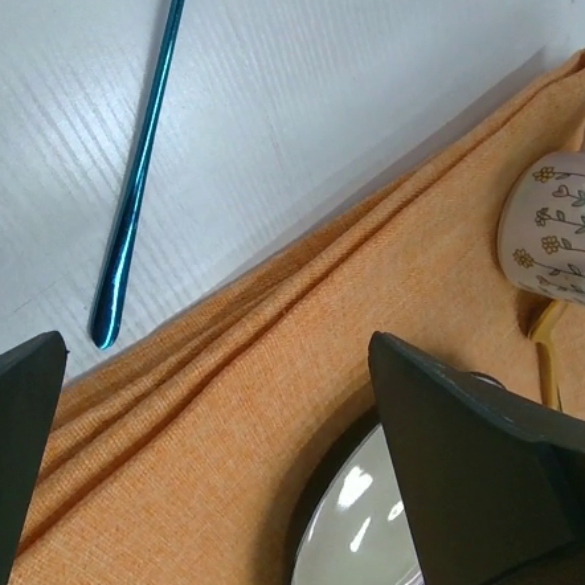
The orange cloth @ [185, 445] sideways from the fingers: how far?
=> left by 12 mm
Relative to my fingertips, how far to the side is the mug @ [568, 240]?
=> right by 185 mm
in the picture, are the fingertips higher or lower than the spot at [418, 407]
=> higher
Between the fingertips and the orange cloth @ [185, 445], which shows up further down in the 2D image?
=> the orange cloth @ [185, 445]
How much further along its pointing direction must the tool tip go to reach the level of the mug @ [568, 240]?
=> 109 mm
